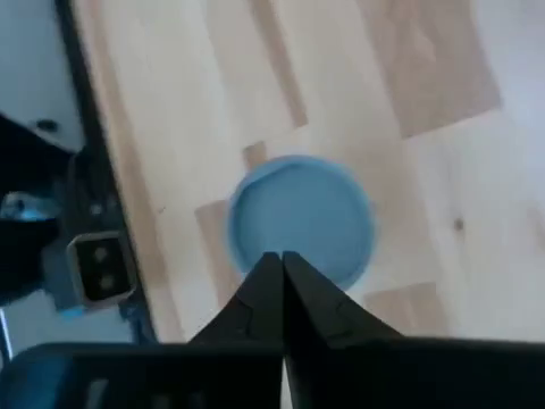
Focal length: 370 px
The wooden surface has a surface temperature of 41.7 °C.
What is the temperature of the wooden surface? 41.7 °C
From where the camera stands, is the surface at 433,208 or the surface at 105,120 closer? The surface at 433,208.
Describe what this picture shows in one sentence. A round blue lid-like or shallow dish-like object lies on a light wooden surface, with black gripper parts at the bottom and dark equipment at the left.
How much more distant from the viewpoint is the surface at 67,97 than the grey-blue lid at 302,222? Roughly 10.3 centimetres.
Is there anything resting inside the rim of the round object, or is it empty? It looks empty.
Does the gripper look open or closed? Closed, or nearly so
